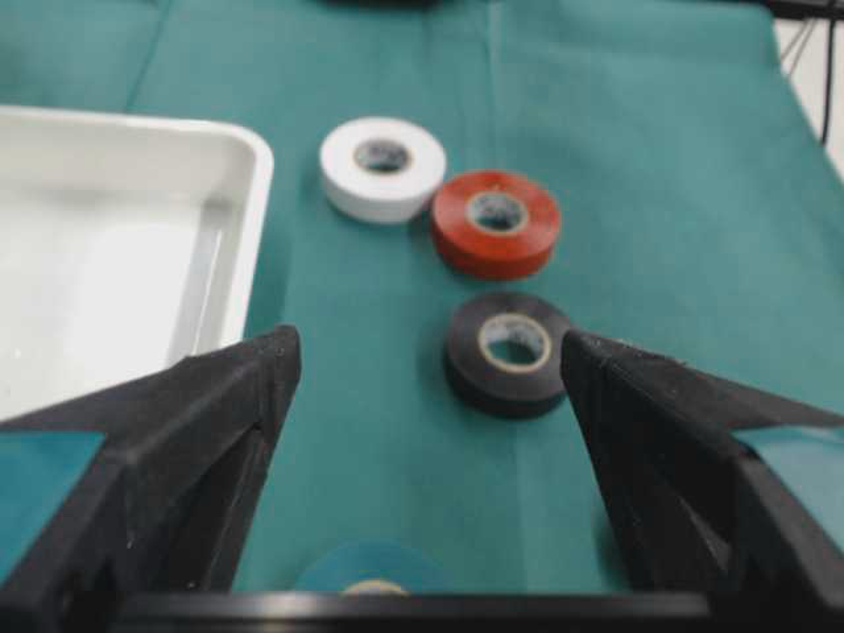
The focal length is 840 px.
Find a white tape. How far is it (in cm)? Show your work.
Pixel: (383, 165)
Endpoints: (322, 170), (445, 170)
Apparent span = 445 - 322 = 123 px
Real span ≈ 7.4 cm
Depth = focal length × real span / apparent span = 840 × 7.4 / 123 = 50.5 cm
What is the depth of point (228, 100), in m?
0.562
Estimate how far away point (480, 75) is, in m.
0.612
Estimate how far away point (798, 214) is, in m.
0.548
